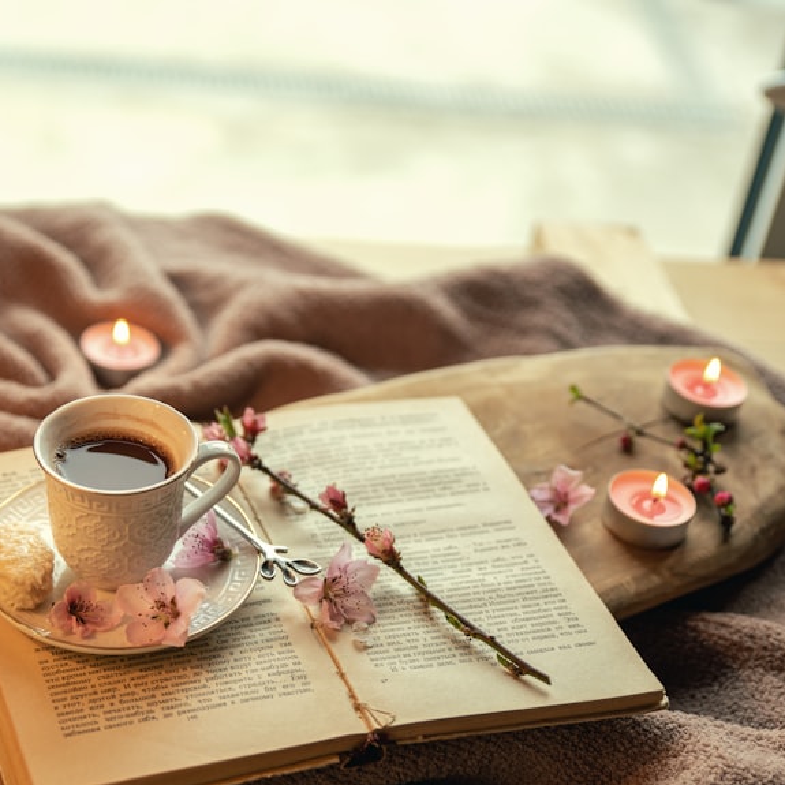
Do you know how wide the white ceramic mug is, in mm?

66 mm

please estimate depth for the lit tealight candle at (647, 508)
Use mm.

838 mm

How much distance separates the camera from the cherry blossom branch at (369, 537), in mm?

762 mm

